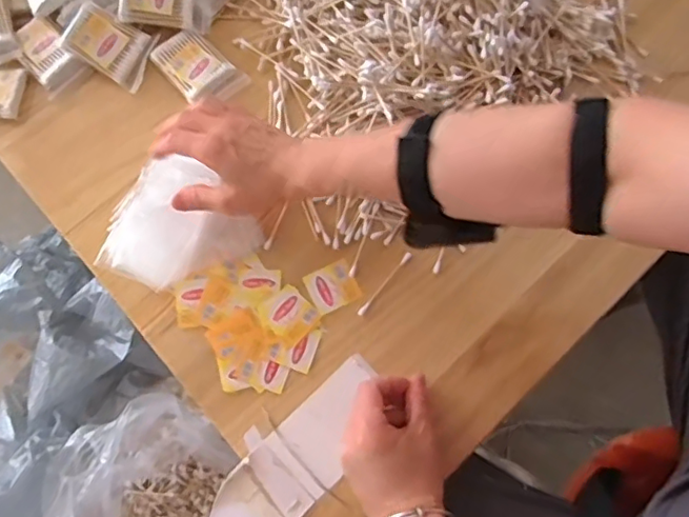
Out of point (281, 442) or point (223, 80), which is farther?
point (223, 80)

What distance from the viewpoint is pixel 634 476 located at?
1.843ft

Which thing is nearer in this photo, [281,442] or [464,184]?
[464,184]

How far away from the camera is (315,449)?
489mm

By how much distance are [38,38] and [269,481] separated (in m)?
0.463

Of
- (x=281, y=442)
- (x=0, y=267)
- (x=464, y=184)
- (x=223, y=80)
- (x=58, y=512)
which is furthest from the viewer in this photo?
(x=0, y=267)

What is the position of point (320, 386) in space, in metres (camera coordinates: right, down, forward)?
(-0.021, 0.105, 0.499)

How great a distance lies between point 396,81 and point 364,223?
0.129m

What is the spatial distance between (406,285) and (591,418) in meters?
0.567

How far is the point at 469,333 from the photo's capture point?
0.519 metres

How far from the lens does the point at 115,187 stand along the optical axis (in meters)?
0.537

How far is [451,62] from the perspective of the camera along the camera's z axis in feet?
1.709

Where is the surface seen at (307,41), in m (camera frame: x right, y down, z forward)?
(-0.034, -0.200, 0.538)

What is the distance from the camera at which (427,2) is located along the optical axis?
1.702 feet

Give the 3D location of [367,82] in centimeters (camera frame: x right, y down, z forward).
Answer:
(2.0, -15.5, 51.8)

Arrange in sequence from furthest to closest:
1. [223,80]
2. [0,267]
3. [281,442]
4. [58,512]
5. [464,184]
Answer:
[0,267] > [58,512] > [223,80] > [281,442] > [464,184]

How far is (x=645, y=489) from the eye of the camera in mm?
555

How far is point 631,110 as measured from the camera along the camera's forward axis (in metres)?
0.321

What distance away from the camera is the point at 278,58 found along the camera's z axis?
0.557 meters

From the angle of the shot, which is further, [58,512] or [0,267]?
[0,267]

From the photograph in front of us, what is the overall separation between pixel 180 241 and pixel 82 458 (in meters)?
0.424

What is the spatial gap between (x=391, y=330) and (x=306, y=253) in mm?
98

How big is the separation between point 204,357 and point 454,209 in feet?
0.801
